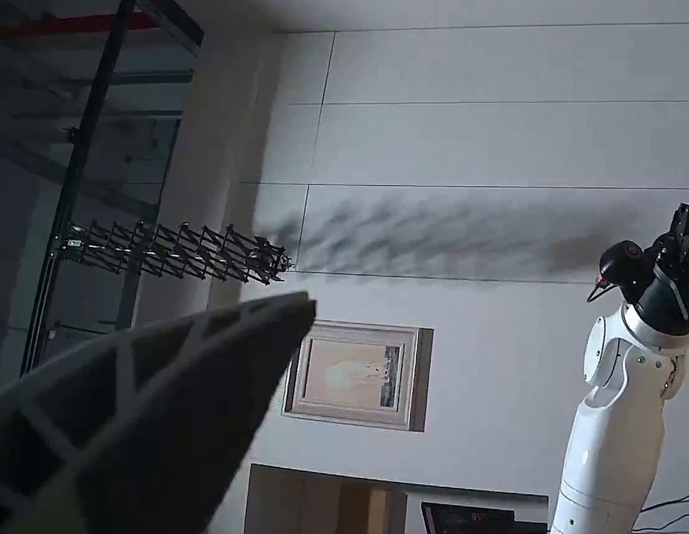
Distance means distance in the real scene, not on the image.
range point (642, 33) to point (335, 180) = 1.58 m.
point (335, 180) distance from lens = 2.85 m.
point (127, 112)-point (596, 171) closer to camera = Point (596, 171).
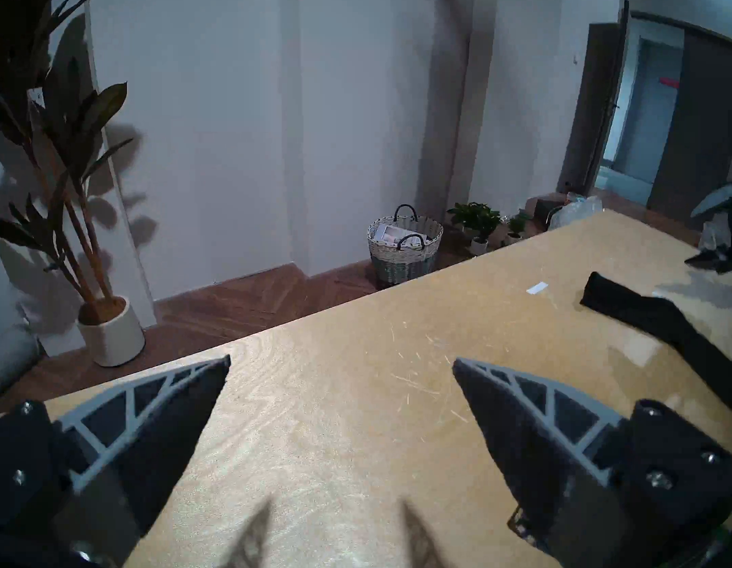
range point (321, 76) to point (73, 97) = 0.96 m.
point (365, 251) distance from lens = 2.02 m.
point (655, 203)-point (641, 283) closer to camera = Point (641, 283).
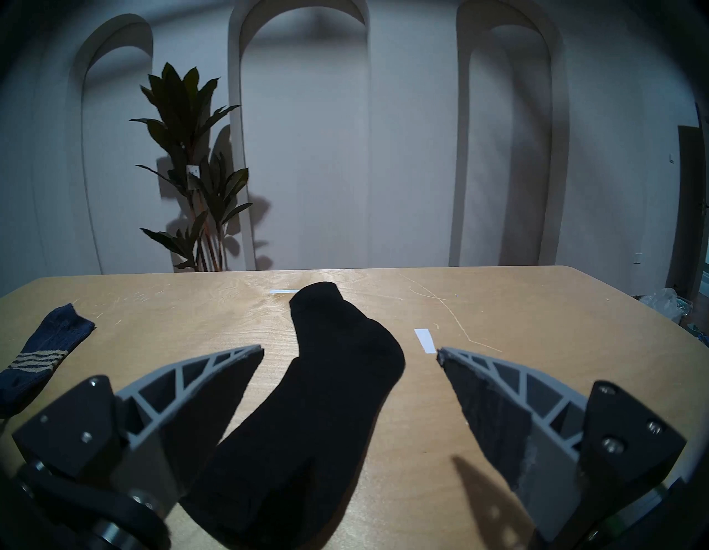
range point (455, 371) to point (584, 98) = 2.31 m.
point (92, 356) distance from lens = 0.23 m.
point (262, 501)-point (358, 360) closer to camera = Point (262, 501).
